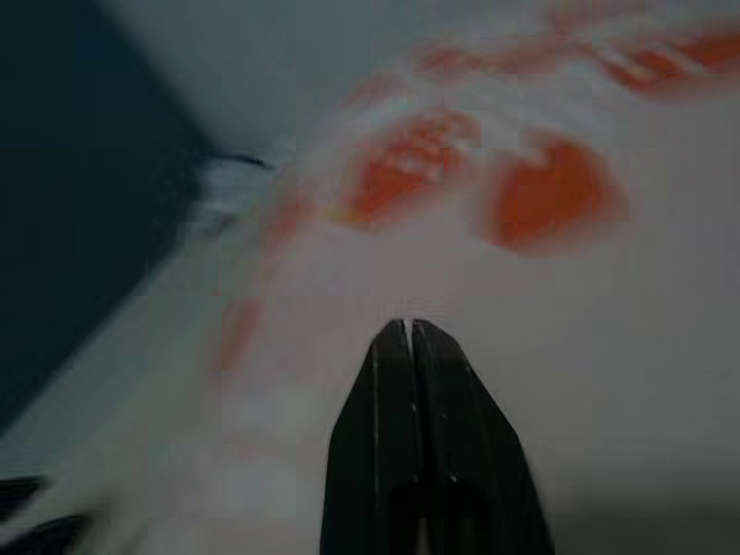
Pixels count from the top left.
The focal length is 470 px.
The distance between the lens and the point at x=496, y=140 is 168 mm.
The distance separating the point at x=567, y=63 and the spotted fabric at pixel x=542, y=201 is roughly 97 mm.
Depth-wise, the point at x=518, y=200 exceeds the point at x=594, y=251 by 27 mm.
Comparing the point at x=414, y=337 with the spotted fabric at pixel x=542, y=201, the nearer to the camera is the point at x=414, y=337.
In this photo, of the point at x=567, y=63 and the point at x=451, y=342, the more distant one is the point at x=567, y=63.
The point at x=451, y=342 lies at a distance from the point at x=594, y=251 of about 50 mm.
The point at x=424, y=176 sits 172 mm from the camera.
